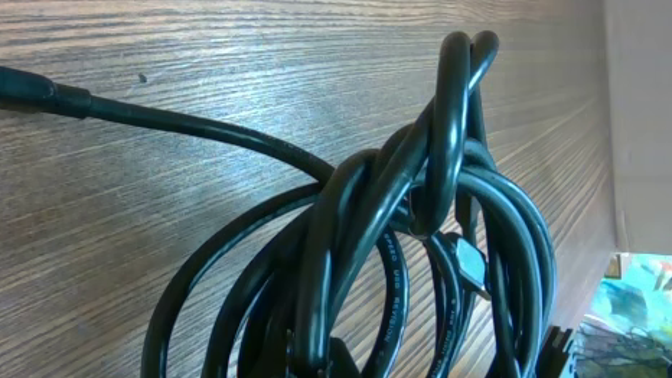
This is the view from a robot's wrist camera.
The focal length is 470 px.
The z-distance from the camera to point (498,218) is 13 cm.
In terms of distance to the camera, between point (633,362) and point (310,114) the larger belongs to point (633,362).
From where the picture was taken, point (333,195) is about 10 cm away.
